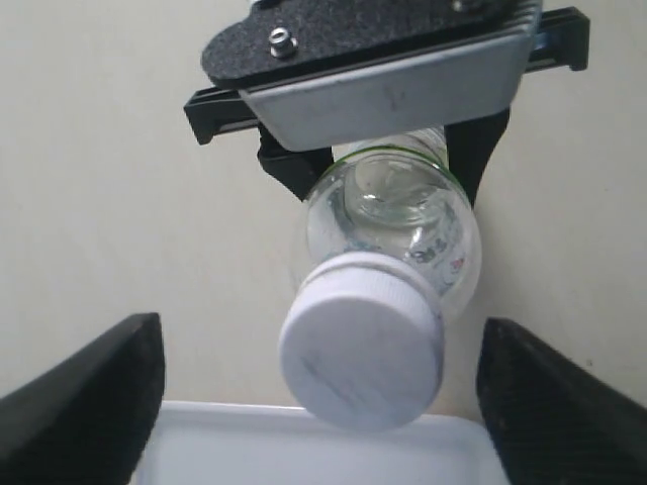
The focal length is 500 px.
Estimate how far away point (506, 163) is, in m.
0.311
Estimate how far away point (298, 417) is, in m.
0.364
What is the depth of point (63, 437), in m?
0.076
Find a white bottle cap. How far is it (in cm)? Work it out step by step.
Pixel: (360, 346)
Edge pixels: (356, 430), (367, 252)
Apparent size = sqrt((367 - 356)^2 + (430 - 252)^2) = 178 px
Real size: about 4.0 cm
Depth = focal length * real size / apparent size = 500 * 4.0 / 178 = 11.2 cm
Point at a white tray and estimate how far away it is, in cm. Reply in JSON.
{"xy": [203, 444], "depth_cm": 38.2}
